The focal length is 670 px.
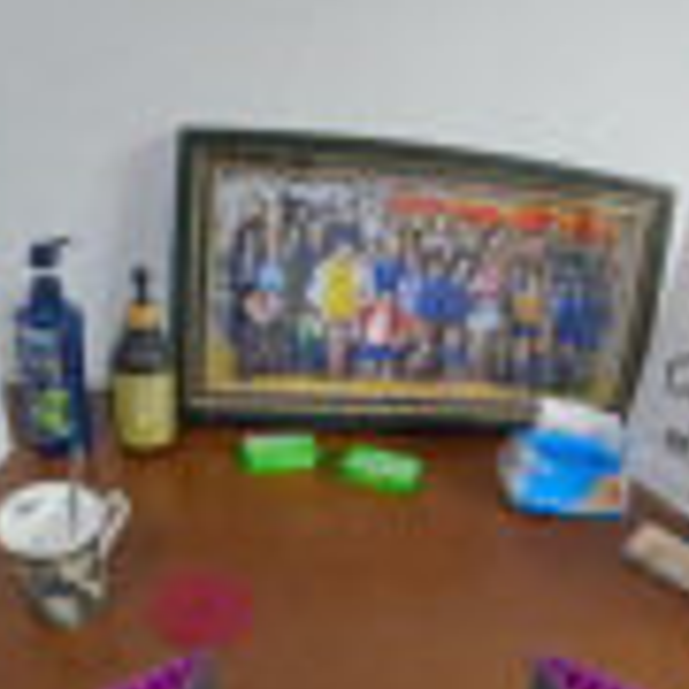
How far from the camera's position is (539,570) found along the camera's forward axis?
620mm

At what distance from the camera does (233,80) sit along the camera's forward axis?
74.5cm

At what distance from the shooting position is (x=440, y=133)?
797mm

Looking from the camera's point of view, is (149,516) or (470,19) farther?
(470,19)

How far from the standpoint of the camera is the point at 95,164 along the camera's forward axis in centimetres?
76.3

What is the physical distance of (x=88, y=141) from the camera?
75.0 cm

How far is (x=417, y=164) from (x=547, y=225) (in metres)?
0.184

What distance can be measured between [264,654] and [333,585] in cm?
10.5

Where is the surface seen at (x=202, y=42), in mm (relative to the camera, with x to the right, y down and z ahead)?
(-168, -359, 721)

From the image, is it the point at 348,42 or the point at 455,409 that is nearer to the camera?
the point at 348,42

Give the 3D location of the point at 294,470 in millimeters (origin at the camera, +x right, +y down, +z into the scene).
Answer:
(-56, 140, 740)

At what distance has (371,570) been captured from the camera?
0.603 m

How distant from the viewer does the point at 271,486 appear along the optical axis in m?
0.711

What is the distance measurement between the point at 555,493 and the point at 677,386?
20.1cm

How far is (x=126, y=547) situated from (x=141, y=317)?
0.238 m

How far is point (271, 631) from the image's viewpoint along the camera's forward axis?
1.709 ft

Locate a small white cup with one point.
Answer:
(65, 532)

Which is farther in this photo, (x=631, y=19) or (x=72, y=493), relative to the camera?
(x=631, y=19)
